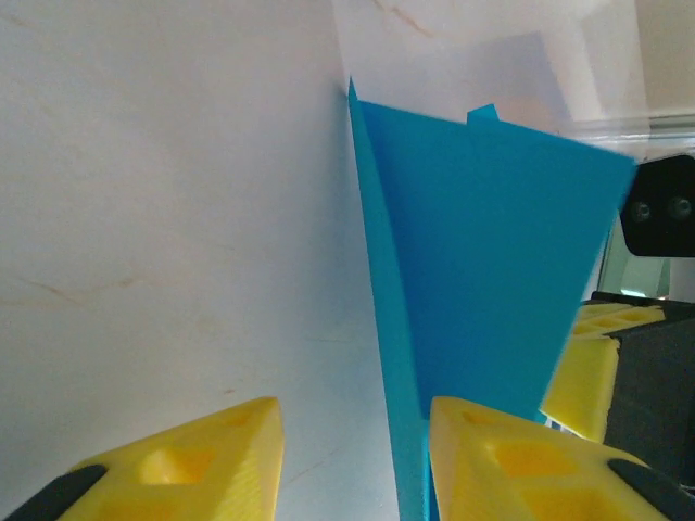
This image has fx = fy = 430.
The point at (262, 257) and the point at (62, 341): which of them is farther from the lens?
The point at (262, 257).
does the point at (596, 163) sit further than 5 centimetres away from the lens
Yes.
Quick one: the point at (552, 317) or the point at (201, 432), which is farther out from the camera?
The point at (552, 317).
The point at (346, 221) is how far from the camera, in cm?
14.5 centimetres.
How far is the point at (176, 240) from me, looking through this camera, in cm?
9.9 centimetres.
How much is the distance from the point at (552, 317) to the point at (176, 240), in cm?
9.0 centimetres.
